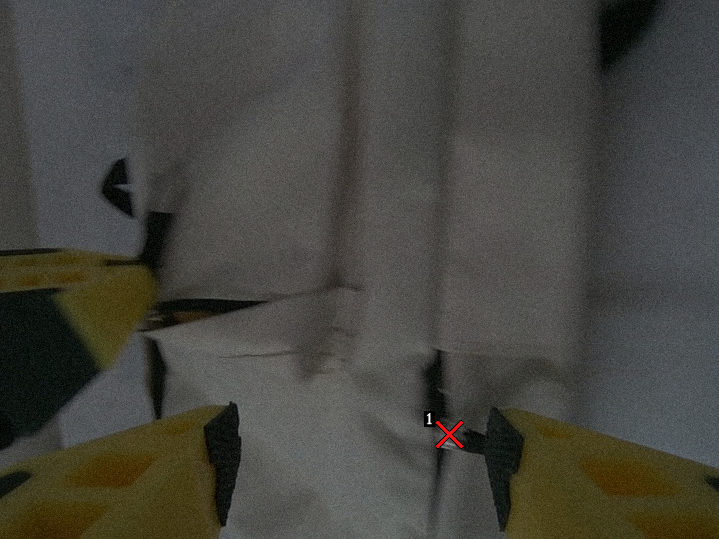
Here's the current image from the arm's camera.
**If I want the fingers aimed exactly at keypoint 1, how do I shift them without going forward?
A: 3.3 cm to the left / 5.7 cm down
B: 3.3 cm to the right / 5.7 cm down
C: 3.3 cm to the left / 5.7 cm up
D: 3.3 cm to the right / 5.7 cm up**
B

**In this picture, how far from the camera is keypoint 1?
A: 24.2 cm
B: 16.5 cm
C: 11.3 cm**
B

